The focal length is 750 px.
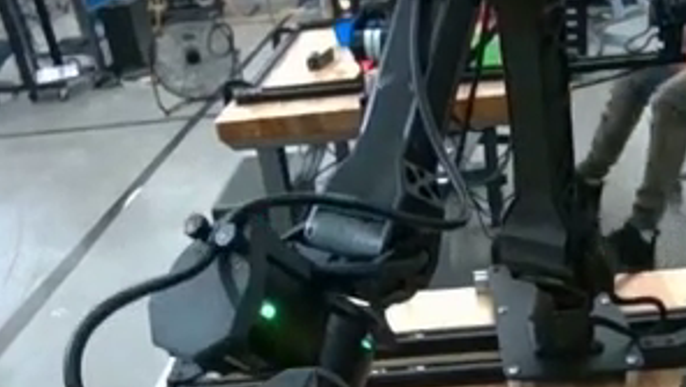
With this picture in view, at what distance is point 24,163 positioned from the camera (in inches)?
184.08

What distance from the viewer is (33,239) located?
11.691ft

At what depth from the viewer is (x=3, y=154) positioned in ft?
16.194

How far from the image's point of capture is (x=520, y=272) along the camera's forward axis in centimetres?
65.5

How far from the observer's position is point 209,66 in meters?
5.709

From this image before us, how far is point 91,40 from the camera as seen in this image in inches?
225.97

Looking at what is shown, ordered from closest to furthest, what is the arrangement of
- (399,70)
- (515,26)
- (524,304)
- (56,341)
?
1. (399,70)
2. (515,26)
3. (524,304)
4. (56,341)

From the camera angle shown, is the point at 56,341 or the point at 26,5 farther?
the point at 26,5

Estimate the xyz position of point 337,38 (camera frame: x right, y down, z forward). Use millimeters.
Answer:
(-7, -451, 2311)

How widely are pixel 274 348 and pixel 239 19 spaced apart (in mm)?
5502

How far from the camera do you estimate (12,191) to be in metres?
4.247

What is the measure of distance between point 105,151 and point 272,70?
2.837m

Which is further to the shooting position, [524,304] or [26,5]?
[26,5]

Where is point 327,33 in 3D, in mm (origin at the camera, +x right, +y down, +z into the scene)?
(-37, -504, 2510)

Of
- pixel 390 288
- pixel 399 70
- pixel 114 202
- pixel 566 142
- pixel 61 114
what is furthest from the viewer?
pixel 61 114

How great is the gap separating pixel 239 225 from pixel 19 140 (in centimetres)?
515.6

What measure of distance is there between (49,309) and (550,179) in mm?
2646

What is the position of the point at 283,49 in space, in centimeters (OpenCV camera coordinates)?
(-16.9, -42.9, 239.4)

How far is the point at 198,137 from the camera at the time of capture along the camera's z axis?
4.724m

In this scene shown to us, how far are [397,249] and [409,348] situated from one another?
33.9 centimetres

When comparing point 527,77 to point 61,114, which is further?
point 61,114

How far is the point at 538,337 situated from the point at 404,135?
331mm

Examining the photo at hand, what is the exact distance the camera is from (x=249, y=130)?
1754 mm
